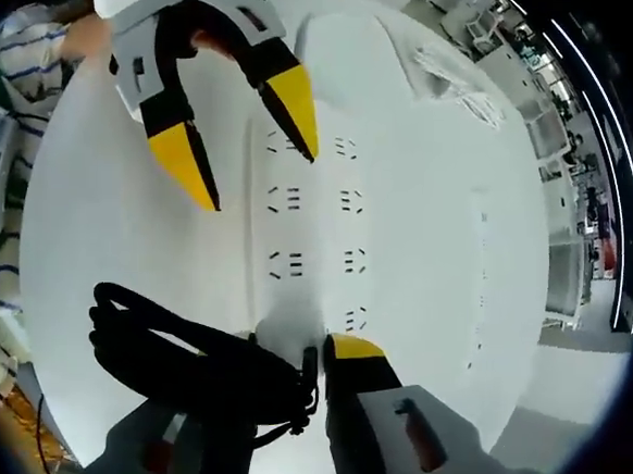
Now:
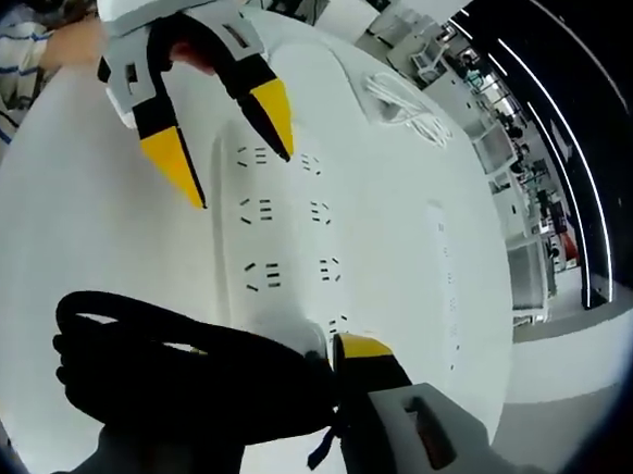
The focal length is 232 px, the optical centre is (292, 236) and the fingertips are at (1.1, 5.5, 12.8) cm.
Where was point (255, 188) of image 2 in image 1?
[283, 176]
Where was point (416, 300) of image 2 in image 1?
[444, 294]
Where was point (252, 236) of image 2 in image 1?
[279, 225]
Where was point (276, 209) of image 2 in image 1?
[304, 198]
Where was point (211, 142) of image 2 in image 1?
[243, 124]
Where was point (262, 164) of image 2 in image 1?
[292, 150]
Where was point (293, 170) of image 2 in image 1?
[325, 155]
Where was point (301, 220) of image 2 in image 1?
[330, 210]
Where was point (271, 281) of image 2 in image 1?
[293, 270]
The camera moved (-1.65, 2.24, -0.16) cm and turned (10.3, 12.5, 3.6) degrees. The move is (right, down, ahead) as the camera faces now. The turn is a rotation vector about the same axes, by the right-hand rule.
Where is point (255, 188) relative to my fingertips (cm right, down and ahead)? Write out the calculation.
In image 1: (283, 176)
Lens distortion: small
Corrected for the turn = (283, 176) rotated by (-10.3, -12.5, -3.6) degrees = (229, 220)
Shift in y = 220 − 188 = 32 px
Pixels from centre = 220 − 236 = -16 px
Depth = (focal length × move down − pixels from centre × move ahead) / shift = (232 × 2.24 − (-16) × (-0.16)) / 32 = (519.68 − 2.56) / 32 = 517.12 / 32 = 16.2 cm
Right of the camera = (x − centre x) × depth / focal length = (255 − 292) × 16.2 / 232 = -2.6 cm
Down from the camera = (y − centre y) × depth / focal length = (188 − 236) × 16.2 / 232 = -3.4 cm
Offset = (right, down, depth) − fingertips = (-2.6, -3.4, 16.2) − (1.1, 5.5, 12.8) = (-3.7, -8.9, 3.4) cm
Between the fingers? no
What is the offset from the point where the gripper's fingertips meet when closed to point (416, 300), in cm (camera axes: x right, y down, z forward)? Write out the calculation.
In image 1: (444, 294)
Lens distortion: too large to triangulate
Depth by eye ≈ 24.6 cm
Right of the camera ≈ 15.1 cm
Down from the camera ≈ 7.8 cm
Offset = (right, down, depth) − fingertips = (15.1, 7.8, 24.6) − (1.1, 5.5, 12.8) = (14.0, 2.3, 11.8) cm
Between the fingers? no
